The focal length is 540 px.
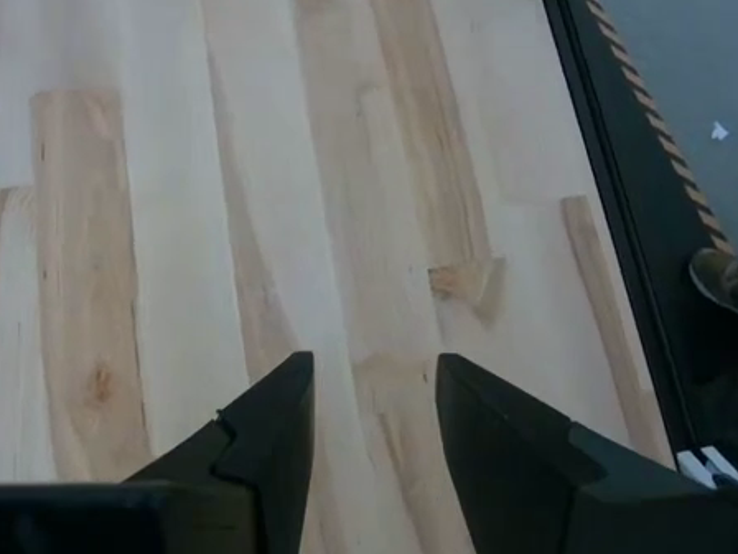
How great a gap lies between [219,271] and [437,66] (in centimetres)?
15.2

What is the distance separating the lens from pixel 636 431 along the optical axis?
249 millimetres

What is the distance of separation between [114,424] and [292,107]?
16.6 centimetres

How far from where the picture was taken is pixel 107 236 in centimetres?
23.2

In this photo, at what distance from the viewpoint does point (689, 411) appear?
254mm

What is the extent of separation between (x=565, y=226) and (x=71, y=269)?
23.1cm

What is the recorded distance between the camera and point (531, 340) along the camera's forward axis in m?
0.25

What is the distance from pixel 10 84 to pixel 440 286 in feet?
0.74

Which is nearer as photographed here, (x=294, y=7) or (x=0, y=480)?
(x=0, y=480)

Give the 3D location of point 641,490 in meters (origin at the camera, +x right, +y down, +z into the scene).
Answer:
(0.029, 0.023, 0.058)

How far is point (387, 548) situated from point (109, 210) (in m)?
0.19

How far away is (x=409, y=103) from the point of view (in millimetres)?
269

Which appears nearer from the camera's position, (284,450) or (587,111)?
(284,450)

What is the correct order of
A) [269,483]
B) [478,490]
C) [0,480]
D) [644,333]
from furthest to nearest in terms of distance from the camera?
[644,333] > [0,480] > [478,490] > [269,483]

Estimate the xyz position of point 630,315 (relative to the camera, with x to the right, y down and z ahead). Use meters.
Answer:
(0.123, 0.018, 0.261)

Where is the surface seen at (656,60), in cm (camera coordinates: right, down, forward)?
(59.7, -45.2, 115.6)

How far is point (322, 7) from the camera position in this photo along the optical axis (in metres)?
0.28

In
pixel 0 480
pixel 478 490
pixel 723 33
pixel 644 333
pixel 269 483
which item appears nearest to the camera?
pixel 269 483

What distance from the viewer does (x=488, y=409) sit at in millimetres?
80

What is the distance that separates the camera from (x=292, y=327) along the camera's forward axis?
234 mm

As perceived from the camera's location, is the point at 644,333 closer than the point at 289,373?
No

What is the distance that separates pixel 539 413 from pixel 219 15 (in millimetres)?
262

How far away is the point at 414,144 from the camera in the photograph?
0.26 m
